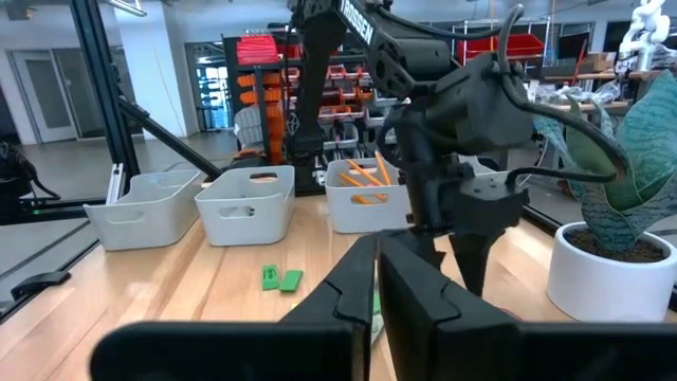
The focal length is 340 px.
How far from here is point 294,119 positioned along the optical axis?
686 mm

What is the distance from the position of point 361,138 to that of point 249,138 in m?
0.998

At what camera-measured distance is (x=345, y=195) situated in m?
0.531

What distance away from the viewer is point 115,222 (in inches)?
20.73

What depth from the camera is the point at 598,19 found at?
4.352 metres

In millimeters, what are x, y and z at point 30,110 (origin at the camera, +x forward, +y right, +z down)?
(4698, -4298, -1138)

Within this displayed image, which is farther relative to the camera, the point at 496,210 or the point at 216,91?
the point at 216,91

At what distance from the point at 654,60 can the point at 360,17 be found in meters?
3.669

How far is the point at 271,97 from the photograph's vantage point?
2.644 meters

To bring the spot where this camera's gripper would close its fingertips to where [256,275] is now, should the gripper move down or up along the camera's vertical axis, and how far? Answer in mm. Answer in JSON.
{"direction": "down", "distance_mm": 92}

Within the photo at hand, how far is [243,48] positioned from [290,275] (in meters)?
2.497

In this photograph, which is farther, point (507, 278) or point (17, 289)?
point (17, 289)

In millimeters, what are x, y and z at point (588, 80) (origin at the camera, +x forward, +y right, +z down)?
(3233, 2377, -1066)

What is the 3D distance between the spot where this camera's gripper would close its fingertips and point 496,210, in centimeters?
21.2

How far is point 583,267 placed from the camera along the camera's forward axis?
32.3 centimetres

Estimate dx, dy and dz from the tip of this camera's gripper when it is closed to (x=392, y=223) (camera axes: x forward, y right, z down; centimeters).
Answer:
(43.7, 7.4, 3.1)

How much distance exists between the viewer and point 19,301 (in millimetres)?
431

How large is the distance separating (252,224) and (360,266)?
1.544ft

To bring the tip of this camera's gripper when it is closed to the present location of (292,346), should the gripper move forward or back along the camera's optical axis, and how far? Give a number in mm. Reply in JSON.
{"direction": "back", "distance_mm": 74}

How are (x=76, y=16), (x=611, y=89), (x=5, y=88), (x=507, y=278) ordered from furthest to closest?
(x=5, y=88)
(x=611, y=89)
(x=76, y=16)
(x=507, y=278)

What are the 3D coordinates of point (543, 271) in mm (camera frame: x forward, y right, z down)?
(422, 253, 98)

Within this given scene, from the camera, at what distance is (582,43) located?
11.840ft

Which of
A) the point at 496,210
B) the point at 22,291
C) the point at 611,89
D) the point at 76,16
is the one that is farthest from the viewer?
the point at 611,89

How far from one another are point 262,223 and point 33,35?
5997 mm

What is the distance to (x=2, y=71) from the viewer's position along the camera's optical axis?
451.2 cm

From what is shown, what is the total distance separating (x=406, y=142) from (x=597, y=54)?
4354 millimetres
